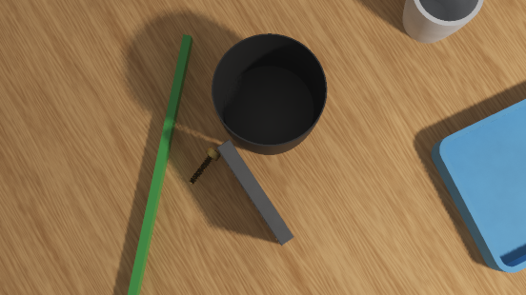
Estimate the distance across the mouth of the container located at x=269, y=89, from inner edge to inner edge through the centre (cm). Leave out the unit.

10.5

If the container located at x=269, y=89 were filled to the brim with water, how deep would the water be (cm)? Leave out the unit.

9.7

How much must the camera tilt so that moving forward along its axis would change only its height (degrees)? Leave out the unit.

8

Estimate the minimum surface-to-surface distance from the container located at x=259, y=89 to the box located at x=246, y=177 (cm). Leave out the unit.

0.4

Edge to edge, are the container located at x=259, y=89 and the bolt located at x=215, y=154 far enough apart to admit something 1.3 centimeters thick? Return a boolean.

True

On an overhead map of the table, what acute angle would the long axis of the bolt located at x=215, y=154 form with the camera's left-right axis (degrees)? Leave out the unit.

53

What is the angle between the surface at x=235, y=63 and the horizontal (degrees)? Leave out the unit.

88

